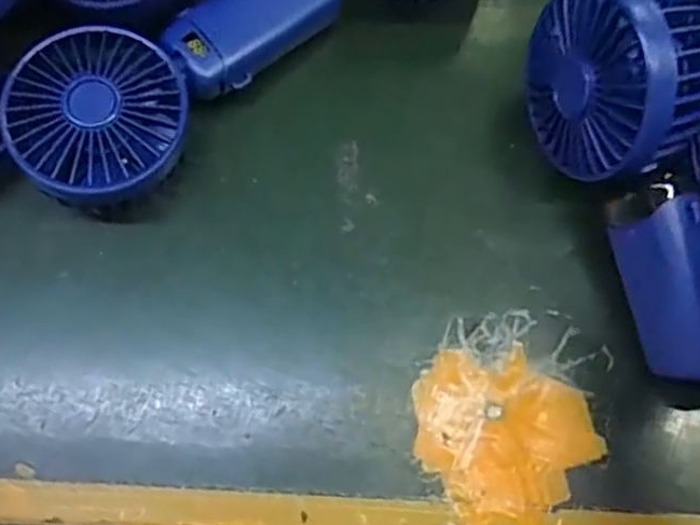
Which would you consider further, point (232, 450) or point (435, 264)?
point (435, 264)

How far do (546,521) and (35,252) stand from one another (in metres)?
0.282

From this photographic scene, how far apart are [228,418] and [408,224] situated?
0.134m

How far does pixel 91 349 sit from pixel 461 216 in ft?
0.657

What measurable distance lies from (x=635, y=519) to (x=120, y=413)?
0.249m

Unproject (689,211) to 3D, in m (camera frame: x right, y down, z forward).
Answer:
(0.144, -0.021, 0.317)

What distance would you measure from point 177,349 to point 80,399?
0.174 feet

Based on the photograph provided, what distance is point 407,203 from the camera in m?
0.366

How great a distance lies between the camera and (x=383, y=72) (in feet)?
1.298

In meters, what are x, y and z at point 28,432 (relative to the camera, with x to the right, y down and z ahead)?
(-0.156, 0.083, 0.317)

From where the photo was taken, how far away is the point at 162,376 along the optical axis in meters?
0.332

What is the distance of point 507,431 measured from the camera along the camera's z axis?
33.8 centimetres

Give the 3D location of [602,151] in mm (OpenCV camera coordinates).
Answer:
(113, -50, 332)

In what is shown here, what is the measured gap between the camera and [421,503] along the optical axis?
328 mm

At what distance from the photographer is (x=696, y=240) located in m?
0.319

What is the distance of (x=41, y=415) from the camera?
32.0 centimetres

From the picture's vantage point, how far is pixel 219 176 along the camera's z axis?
356 mm

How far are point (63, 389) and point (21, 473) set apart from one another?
1.72 inches

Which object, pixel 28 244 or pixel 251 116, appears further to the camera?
pixel 251 116

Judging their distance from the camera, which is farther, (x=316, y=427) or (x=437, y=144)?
(x=437, y=144)

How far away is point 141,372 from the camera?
33.2 centimetres
